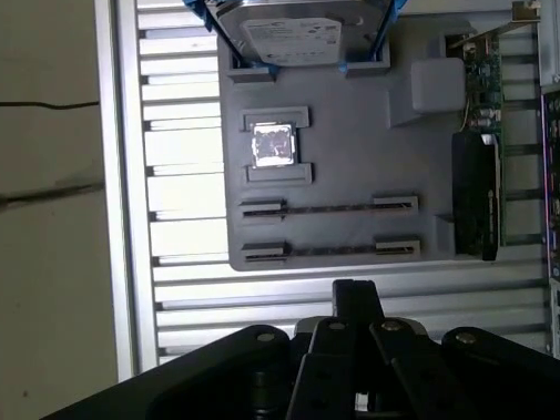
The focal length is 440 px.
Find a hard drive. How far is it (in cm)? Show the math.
Location: (294, 16)
Edge pixels: (198, 16), (398, 10)
Apparent size = √((398 − 198)² + (16 − 10)²) = 200 px
Actual size ≈ 11.1 cm
Depth = focal length × actual size ÷ apparent size = 440 × 11.1 ÷ 200 = 24.4 cm
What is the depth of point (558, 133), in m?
0.347
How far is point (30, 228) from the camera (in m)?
1.163
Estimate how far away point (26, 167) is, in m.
1.158
